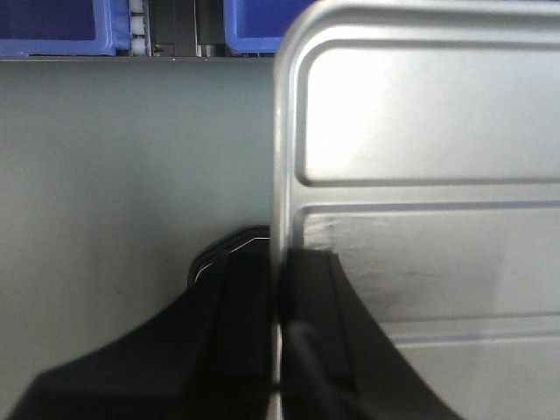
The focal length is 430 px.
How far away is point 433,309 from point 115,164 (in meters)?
0.86

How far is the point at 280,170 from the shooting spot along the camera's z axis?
0.12 metres

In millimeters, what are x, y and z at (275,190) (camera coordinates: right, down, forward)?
(1, 0, 121)

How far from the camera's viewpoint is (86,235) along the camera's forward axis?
0.93 m

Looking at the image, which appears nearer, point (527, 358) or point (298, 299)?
point (298, 299)

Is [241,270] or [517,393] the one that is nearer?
[241,270]

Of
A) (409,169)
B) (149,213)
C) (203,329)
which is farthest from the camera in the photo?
(149,213)

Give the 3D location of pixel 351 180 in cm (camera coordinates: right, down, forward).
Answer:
(2.4, -0.3, 12.8)

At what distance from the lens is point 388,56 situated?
4.79 inches

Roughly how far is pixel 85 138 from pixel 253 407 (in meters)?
0.93

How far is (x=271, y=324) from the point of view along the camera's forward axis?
0.09m

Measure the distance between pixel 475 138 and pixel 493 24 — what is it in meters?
0.03

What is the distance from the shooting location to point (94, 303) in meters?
0.96

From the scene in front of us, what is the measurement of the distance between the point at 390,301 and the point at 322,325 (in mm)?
66

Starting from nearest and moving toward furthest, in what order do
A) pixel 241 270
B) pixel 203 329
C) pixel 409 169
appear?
pixel 203 329 → pixel 241 270 → pixel 409 169

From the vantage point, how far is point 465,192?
133 mm

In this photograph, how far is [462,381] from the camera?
0.490 ft

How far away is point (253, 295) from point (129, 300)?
0.96 metres

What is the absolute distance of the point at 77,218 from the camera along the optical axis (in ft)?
3.06

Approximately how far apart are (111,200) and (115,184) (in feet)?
0.12

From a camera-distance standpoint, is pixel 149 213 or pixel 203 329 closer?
pixel 203 329

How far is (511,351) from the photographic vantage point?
0.15 metres

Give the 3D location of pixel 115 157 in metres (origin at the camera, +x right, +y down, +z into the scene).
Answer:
(-0.326, -0.071, 0.910)
